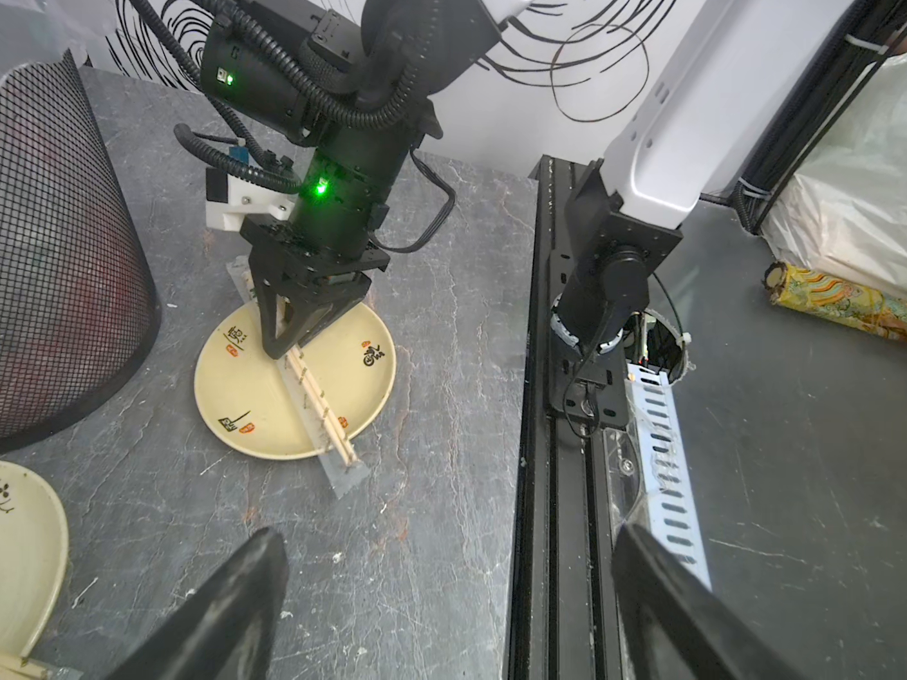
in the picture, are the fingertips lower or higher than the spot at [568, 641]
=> The fingertips are higher in the picture.
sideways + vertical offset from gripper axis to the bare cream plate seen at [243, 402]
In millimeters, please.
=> Shift 156 millimeters left and 129 millimeters down.
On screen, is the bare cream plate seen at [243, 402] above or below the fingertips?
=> The bare cream plate seen at [243, 402] appears above the fingertips in the frame.
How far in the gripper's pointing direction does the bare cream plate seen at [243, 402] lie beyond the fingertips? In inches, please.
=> 7.9 inches from the fingertips.
